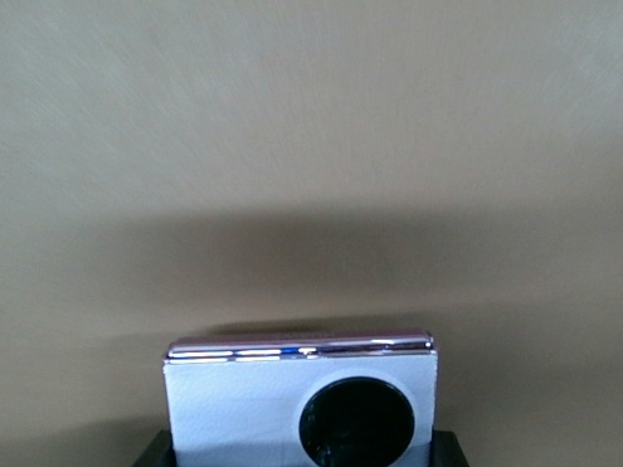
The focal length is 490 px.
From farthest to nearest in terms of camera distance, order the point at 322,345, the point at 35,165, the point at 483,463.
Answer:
the point at 483,463 > the point at 35,165 > the point at 322,345

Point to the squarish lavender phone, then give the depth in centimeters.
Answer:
(302, 424), 13.1 centimeters

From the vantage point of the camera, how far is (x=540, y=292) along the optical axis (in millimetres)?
180

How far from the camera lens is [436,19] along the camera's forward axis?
162 mm

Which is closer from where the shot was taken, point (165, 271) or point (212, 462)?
point (212, 462)

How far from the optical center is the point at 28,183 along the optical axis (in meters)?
0.153

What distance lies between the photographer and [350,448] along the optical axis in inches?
5.19

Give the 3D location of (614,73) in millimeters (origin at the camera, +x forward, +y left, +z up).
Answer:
(172, -109, 57)

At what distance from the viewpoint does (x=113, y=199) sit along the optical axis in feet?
0.514

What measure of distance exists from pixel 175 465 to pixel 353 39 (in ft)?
0.473

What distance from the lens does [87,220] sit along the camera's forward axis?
0.156m

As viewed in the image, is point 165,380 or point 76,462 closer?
point 165,380

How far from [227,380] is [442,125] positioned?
10.8cm

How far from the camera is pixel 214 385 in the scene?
0.130m

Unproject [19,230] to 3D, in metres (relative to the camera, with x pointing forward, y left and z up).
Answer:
(0.154, 0.090, 0.001)

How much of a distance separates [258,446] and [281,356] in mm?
28

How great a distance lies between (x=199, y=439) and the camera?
0.437 ft

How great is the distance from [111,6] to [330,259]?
101 millimetres
